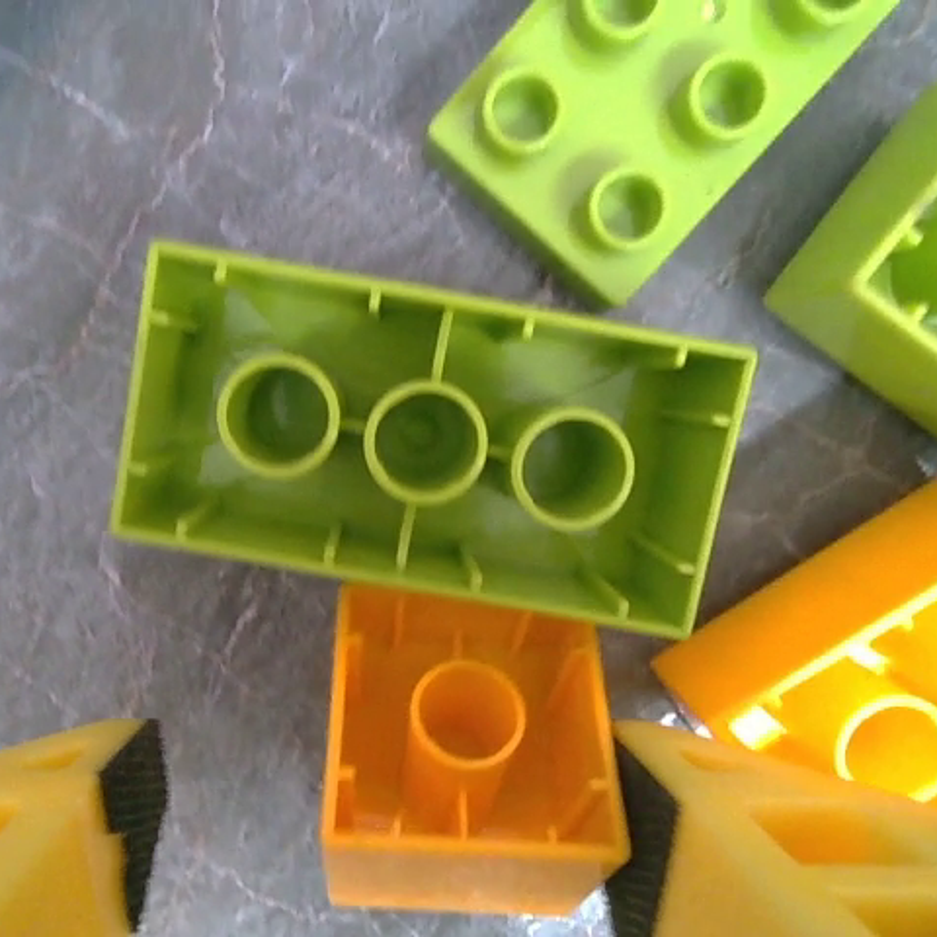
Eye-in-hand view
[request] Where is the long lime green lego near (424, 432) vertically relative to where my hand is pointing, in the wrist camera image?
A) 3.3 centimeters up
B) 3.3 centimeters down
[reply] A
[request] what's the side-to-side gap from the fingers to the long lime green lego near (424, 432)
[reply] 0.6 centimeters right
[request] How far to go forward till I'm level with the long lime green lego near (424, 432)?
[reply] 2.2 centimeters
